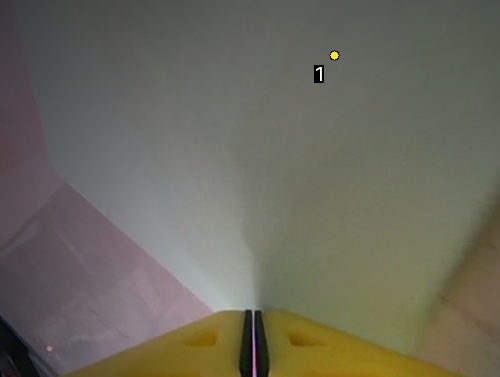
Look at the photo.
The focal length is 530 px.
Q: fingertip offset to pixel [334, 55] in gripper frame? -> 0.008 metres right; 0.055 metres up; 0.013 metres back.
